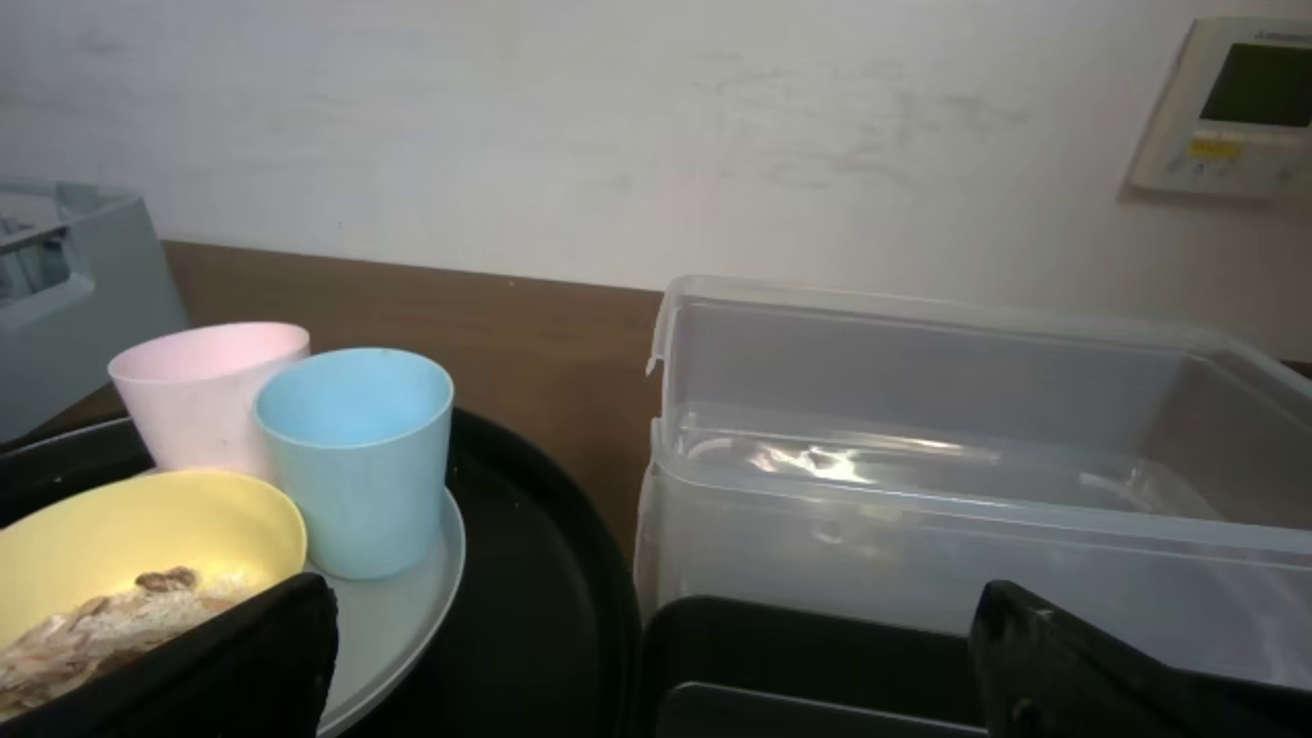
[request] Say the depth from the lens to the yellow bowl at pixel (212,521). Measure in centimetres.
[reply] 26.9 centimetres.
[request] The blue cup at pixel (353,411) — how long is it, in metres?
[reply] It's 0.100 metres long.
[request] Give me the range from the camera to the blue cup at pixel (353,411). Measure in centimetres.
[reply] 30.1 centimetres or so.
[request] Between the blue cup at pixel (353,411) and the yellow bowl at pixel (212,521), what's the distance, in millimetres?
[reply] They're about 70 millimetres apart.
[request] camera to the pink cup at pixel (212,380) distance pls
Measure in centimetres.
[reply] About 26.1 centimetres from the camera.
